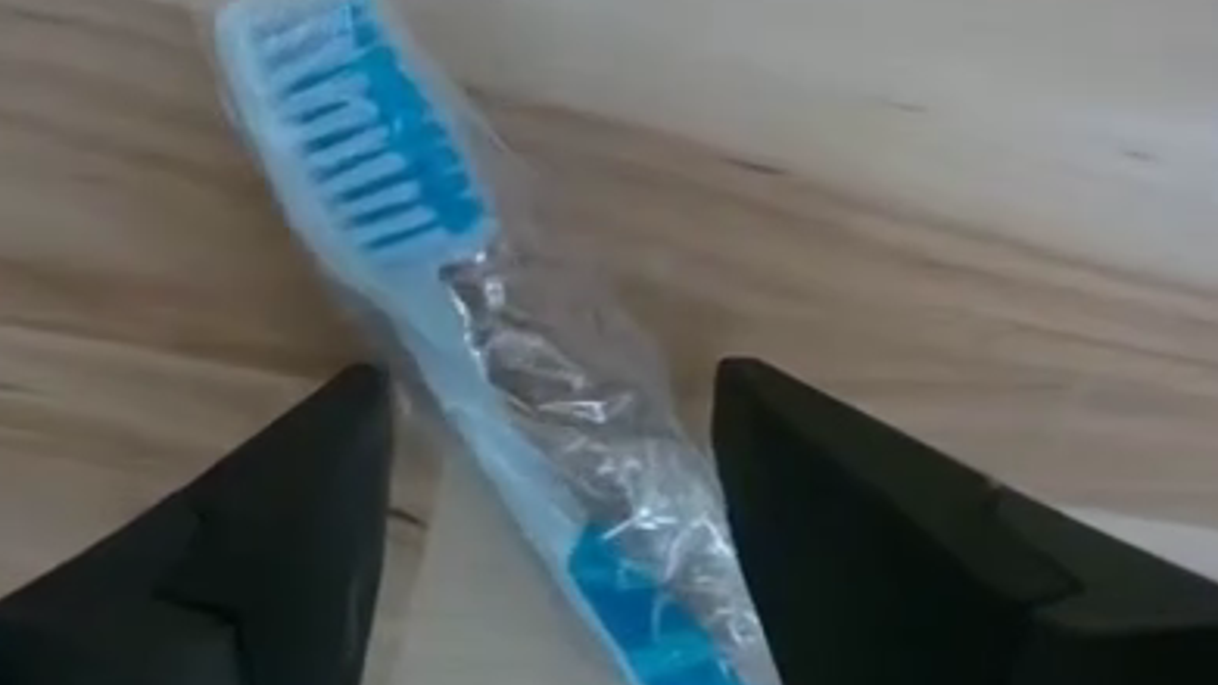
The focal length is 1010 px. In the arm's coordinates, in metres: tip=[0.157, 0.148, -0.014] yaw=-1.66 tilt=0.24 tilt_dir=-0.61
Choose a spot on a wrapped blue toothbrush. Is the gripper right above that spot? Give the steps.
Wrapped blue toothbrush: at (462, 328)
Spot straight below the gripper: (563, 399)
Error right in the image ≈ -0.012 m
Error up in the image ≈ 0.010 m
Image right, in the arm's axes = (cos(yaw), sin(yaw)) = (cos(-1.66), sin(-1.66)) = (-0.089, -0.996)
Image up, in the arm's axes = (-sin(yaw), cos(yaw)) = (0.996, -0.089)
Move = error right × image right + error up × image up = -0.012 × (-0.089, -0.996) + 0.010 × (0.996, -0.089) = (0.011, 0.011) m
New position = tip + move = (0.157, 0.148) + (0.011, 0.011) = (0.168, 0.159) m
Distance to move = √(0.011² + 0.011²) = 0.016 m
Lined up (within 0.02 m)? 0.016 < 0.02, so yes
